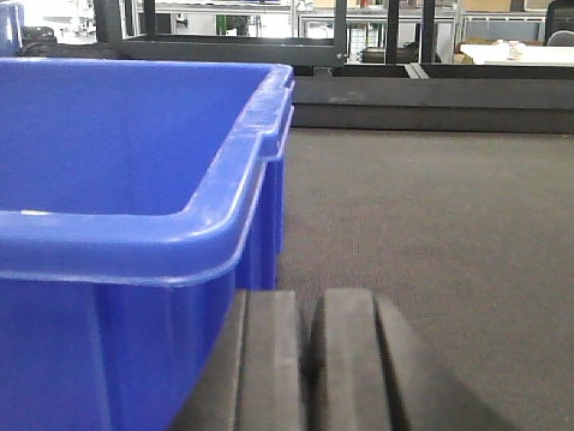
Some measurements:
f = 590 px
(1) Compared with point (275,191), is the point near (494,238) closer to the camera? True or false?
Solution: false
(2) depth from camera for point (199,151)
Give it in inches.
Solution: That's 20.3 inches.
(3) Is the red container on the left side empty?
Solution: The container on the left is blue, not red, and only part of its inside is in view.
(4) Depth of the point near (75,141) from the viewer? Give it in inches.
Solution: 20.5 inches or so.
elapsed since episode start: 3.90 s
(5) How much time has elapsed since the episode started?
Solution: 3.90 s
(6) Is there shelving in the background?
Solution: Yes, there are shelves visible at the back of the room.
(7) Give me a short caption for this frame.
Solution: Wrist view of a bin beside a dark work surface
